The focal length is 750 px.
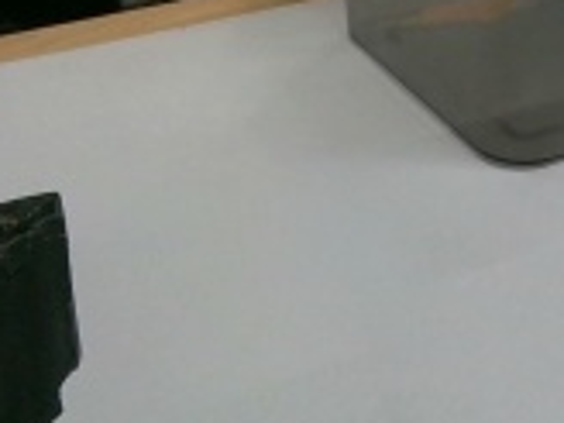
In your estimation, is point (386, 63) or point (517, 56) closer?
point (517, 56)

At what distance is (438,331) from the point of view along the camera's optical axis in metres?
0.217

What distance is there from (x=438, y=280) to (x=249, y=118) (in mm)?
135

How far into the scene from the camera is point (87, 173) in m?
0.314

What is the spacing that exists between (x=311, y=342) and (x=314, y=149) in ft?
0.355

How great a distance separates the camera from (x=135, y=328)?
9.33 inches

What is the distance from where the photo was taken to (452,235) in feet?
0.828

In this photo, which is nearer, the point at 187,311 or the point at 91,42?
the point at 187,311

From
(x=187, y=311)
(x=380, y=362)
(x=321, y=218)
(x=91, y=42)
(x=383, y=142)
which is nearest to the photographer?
(x=380, y=362)

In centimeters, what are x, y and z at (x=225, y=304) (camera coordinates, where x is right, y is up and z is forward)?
(-1.7, -2.9, 24.0)

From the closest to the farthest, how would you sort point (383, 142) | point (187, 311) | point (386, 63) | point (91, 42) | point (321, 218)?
point (187, 311) → point (321, 218) → point (383, 142) → point (386, 63) → point (91, 42)

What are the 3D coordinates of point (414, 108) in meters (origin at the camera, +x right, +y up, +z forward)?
(0.059, 0.046, 0.327)

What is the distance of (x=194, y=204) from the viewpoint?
287mm

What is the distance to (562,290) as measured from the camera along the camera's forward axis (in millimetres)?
224

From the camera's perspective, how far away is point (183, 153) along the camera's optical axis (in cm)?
31.9

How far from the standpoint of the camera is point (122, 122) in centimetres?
34.6

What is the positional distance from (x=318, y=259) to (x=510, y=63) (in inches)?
3.75

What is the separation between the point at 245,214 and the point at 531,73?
114 millimetres

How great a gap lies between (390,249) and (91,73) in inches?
8.32

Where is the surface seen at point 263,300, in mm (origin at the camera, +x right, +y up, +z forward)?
(-5, -28, 239)

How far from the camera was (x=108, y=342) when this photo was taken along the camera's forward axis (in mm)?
233

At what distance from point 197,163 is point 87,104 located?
8.4 centimetres
